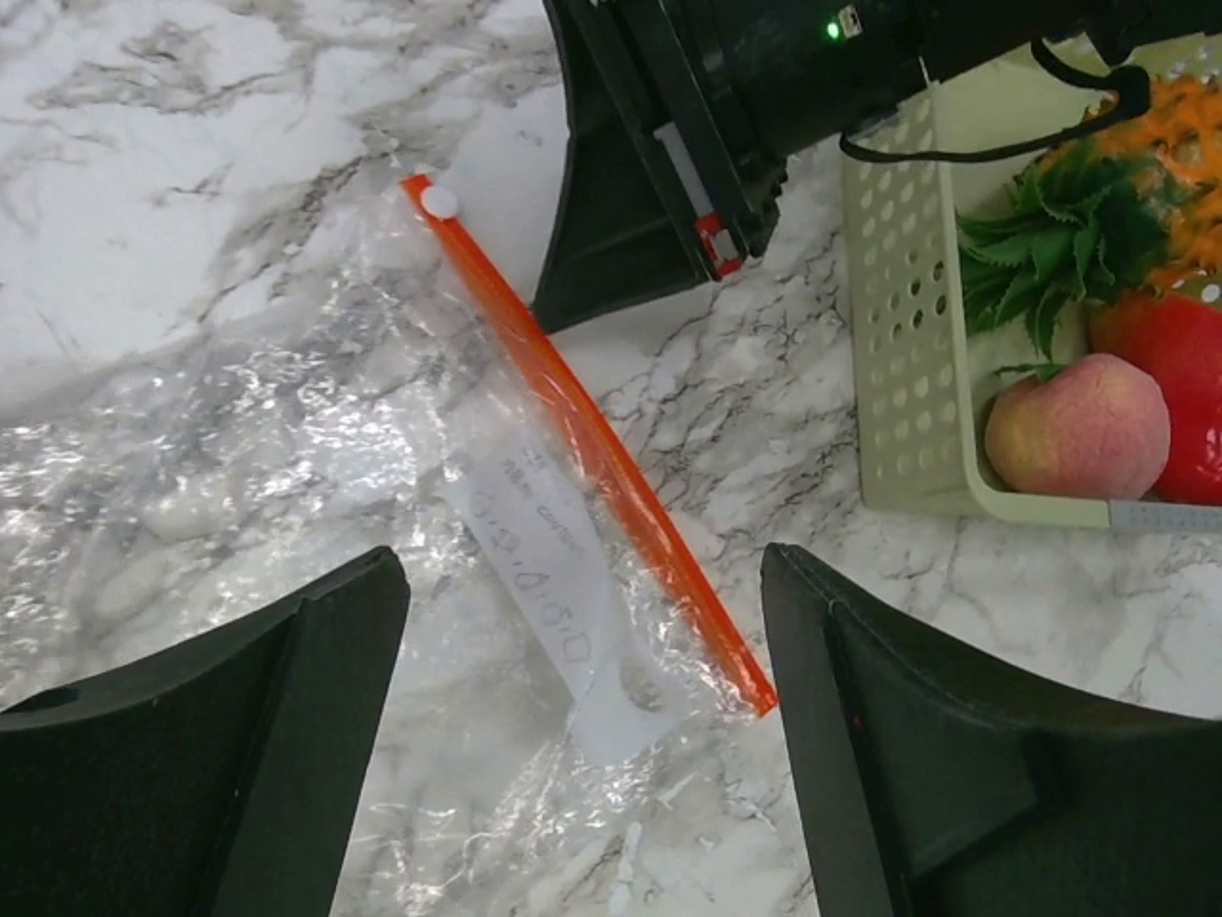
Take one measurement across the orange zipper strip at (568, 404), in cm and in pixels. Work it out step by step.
True span ≈ 26.9 cm
Endpoints: (416, 176), (771, 709)
Span in pixels = √((771 − 416)² + (709 − 176)²) = 640 px
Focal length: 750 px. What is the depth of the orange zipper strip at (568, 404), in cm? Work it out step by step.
Distance from the camera = focal length × true span ÷ span in pixels = 750 × 26.9 ÷ 640 = 31.5 cm
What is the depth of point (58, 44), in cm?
29.5
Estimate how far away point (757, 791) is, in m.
0.314
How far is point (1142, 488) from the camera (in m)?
0.328
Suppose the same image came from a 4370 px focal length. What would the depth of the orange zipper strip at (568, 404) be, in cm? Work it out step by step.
Distance from the camera = focal length × true span ÷ span in pixels = 4370 × 26.9 ÷ 640 = 183.7 cm
